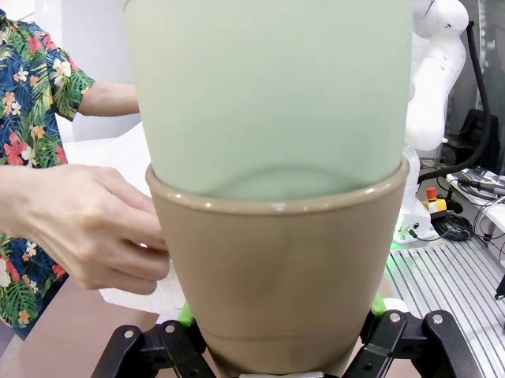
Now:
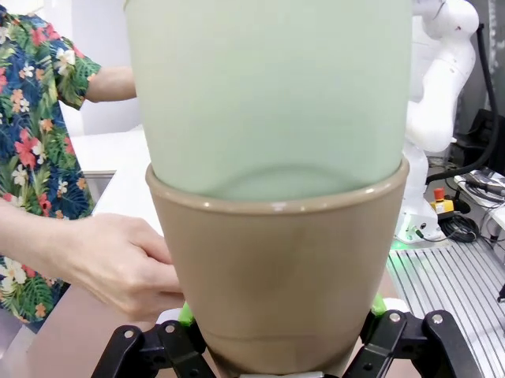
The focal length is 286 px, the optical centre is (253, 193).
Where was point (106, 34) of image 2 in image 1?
[96, 39]
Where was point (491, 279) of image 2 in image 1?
[487, 277]
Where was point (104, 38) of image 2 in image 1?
[94, 43]
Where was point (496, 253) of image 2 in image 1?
[491, 250]
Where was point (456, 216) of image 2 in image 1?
[449, 215]
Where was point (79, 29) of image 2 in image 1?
[69, 34]
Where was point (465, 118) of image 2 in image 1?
[456, 118]
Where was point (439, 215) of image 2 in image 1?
[432, 214]
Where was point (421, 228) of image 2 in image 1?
[414, 228]
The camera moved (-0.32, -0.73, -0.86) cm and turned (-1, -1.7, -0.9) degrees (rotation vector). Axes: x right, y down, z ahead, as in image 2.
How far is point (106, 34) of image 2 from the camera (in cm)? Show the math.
Match in image 1: (96, 39)
Lens distortion: too large to triangulate
Depth: about 169.8 cm
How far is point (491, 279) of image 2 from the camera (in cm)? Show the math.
Match in image 1: (487, 277)
Lens distortion: too large to triangulate
Depth: about 58.7 cm
